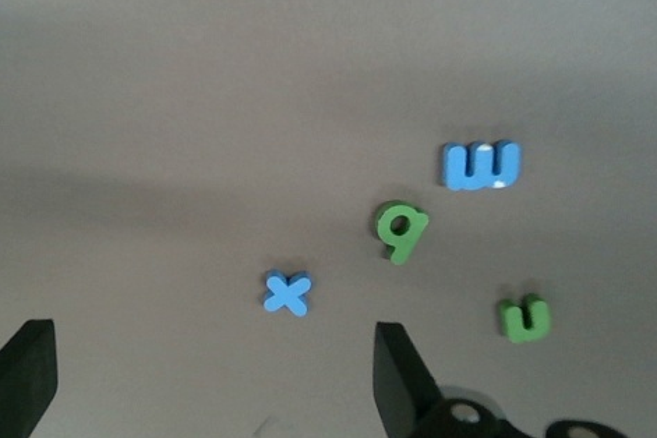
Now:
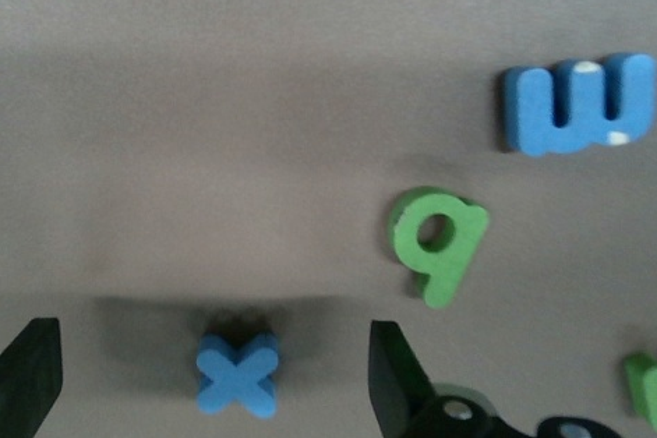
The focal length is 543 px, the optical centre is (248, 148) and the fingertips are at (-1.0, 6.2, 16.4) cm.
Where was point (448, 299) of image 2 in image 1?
[404, 261]
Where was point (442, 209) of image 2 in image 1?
[404, 213]
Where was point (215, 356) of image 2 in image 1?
[277, 280]
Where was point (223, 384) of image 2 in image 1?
[280, 296]
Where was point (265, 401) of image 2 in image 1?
[301, 307]
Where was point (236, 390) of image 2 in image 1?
[286, 300]
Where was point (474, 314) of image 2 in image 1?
[418, 271]
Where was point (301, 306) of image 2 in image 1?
[324, 258]
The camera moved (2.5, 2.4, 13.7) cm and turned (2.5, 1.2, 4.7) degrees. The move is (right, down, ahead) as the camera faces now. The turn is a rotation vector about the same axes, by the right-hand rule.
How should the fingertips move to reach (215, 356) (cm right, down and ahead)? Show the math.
Match in image 1: (277, 280)
Lens distortion: small
Without the rotation = (277, 280) rotated by (-2.5, -1.2, -4.7) degrees = (278, 303)
Disparity in x = 278 − 215 = 63 px
Pixels from centre = 278 − 248 = 30 px
Depth = (focal length × move right − pixels from centre × move ahead) / disparity = (543 × 2.5 − 30 × 13.7) / 63 = (1357.5 − 411) / 63 = 946.5 / 63 = 15.0 cm
Right of the camera = (x − centre x) × depth / focal length = (215 − 248) × 15.0 / 543 = -0.9 cm
Down from the camera = (y − centre y) × depth / focal length = (356 − 148) × 15.0 / 543 = 5.7 cm
From the fingertips = (right, down, depth) − fingertips = (-0.9, 5.7, 15.0) − (-1.0, 6.2, 16.4) = (0.1, -0.5, -1.4) cm
Is that point where the fingertips would close? yes
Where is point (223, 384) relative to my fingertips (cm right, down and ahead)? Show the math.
Match in image 1: (280, 296)
Lens distortion: small
Without the rotation = (280, 296) rotated by (-2.5, -1.2, -4.7) degrees = (282, 319)
Disparity in y = 319 − 384 = -65 px
Pixels from centre = 319 − 148 = 171 px
Depth = (focal length × move down − pixels from centre × move ahead) / disparity = (543 × 2.4 − 171 × 13.7) / (-65) = (1303.2 − 2342.7) / (-65) = -1039.5 / (-65) = 16.0 cm
Right of the camera = (x − centre x) × depth / focal length = (223 − 248) × 16.0 / 543 = -0.7 cm
Down from the camera = (y − centre y) × depth / focal length = (384 − 148) × 16.0 / 543 = 7.0 cm
From the fingertips = (right, down, depth) − fingertips = (-0.7, 7.0, 16.0) − (-1.0, 6.2, 16.4) = (0.3, 0.8, -0.4) cm
Is that point where the fingertips would close? yes
